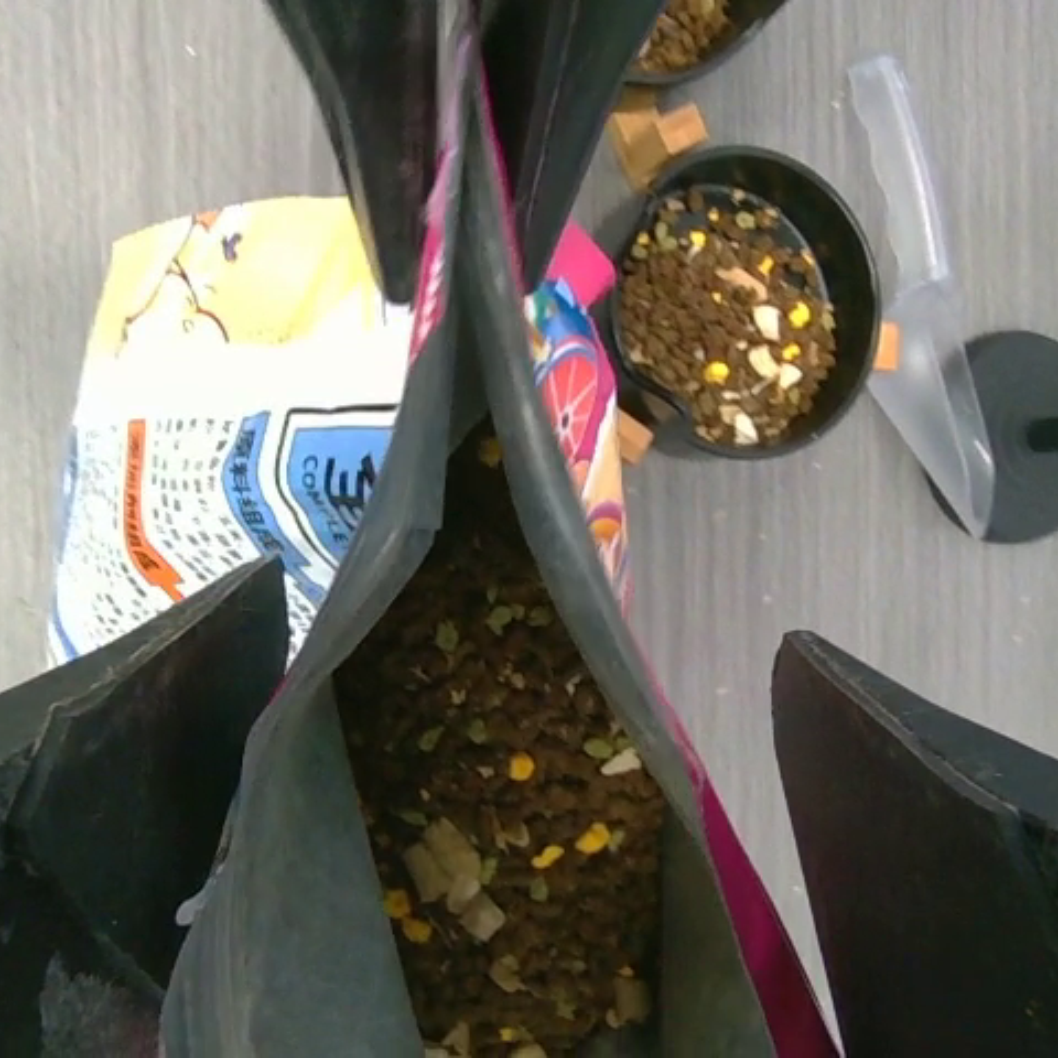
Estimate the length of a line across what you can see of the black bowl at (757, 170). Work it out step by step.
Real span ~ 12.9 cm
Edges: (740, 146), (740, 457)
Span in the image = 457 - 146 = 311 px
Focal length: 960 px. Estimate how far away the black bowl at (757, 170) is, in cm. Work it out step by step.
Distance = focal length * real span / span in the image = 960 * 12.9 / 311 = 39.8 cm
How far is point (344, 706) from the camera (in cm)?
26.9
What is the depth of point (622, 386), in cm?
39.7
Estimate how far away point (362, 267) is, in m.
0.169
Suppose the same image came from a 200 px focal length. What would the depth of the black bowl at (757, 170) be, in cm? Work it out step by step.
Distance = focal length * real span / span in the image = 200 * 12.9 / 311 = 8.3 cm
